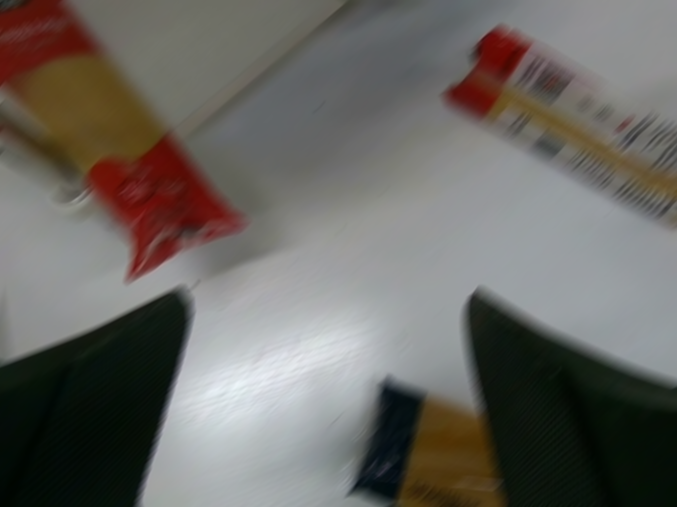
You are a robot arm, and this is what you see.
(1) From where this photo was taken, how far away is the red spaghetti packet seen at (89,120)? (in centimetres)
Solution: roughly 31.6 cm
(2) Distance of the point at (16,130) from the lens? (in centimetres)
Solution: roughly 27.4 cm
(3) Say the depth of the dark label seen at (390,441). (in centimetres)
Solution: roughly 34.5 cm
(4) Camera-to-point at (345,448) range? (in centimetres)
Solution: roughly 35.5 cm
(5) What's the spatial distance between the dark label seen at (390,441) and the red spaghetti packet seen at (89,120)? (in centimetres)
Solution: roughly 30.6 cm
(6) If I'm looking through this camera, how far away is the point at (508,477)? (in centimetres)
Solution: roughly 10.8 cm
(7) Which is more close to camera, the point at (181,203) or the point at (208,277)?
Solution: the point at (181,203)
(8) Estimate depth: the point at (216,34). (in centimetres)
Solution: roughly 37.7 cm
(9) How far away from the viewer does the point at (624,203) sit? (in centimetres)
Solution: roughly 39.6 cm
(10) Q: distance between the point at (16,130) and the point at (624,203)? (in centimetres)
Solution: roughly 44.7 cm
